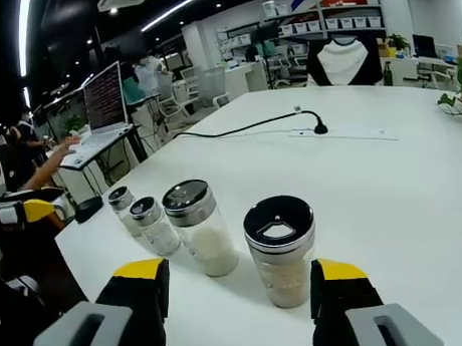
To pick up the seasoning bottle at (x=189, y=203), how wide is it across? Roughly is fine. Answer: To grasp the seasoning bottle at (x=189, y=203), the gripper must open about 5cm.
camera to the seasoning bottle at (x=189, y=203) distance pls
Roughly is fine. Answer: From the viewpoint of this photo, the seasoning bottle at (x=189, y=203) is 20cm away.
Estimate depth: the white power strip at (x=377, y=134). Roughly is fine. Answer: The white power strip at (x=377, y=134) is at a depth of 45cm.
